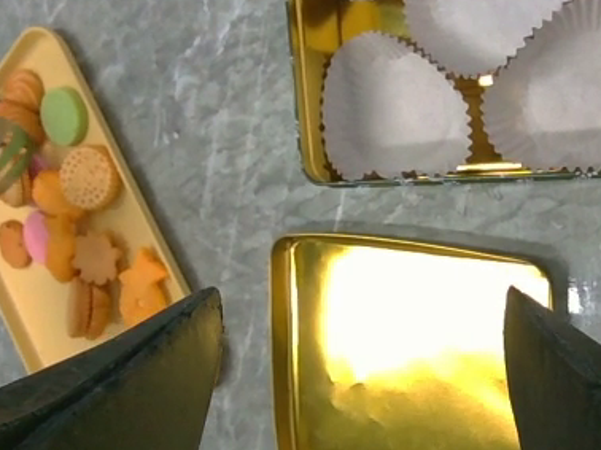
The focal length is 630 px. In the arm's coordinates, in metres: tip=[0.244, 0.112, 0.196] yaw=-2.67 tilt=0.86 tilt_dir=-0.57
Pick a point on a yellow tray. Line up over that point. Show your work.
Yellow tray: pixel (391, 401)
Where the gripper would land: (566, 210)
Offset right in the image ≈ -0.098 m
Offset up in the image ≈ -0.121 m
Image right, in the arm's axes = (cos(yaw), sin(yaw)) = (cos(-2.67), sin(-2.67)) = (-0.891, -0.454)
Image up, in the arm's axes = (-sin(yaw), cos(yaw)) = (0.454, -0.891)
Move = offset right × image right + offset up × image up = -0.098 × (-0.891, -0.454) + (-0.121) × (0.454, -0.891) = (0.032, 0.152) m
New position = tip + move = (0.244, 0.112) + (0.032, 0.152) = (0.276, 0.264) m
Length of the move = √(0.032² + 0.152²) = 0.155 m
Lined up before the move (within 0.02 m)? 0.155 ≥ 0.02, so no
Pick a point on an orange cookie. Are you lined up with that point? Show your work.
Orange cookie: pixel (91, 183)
Where the gripper would land: (566, 210)
Offset right in the image ≈ -0.334 m
Offset up in the image ≈ 0.001 m
Image right, in the arm's axes = (cos(yaw), sin(yaw)) = (cos(-2.67), sin(-2.67)) = (-0.891, -0.454)
Image up, in the arm's axes = (-sin(yaw), cos(yaw)) = (0.454, -0.891)
Move = offset right × image right + offset up × image up = -0.334 × (-0.891, -0.454) + 0.001 × (0.454, -0.891) = (0.298, 0.151) m
New position = tip + move = (0.244, 0.112) + (0.298, 0.151) = (0.542, 0.263) m
Length of the move = √(0.298² + 0.151²) = 0.334 m
Lined up (within 0.02 m)? 0.334 ≥ 0.02, so no
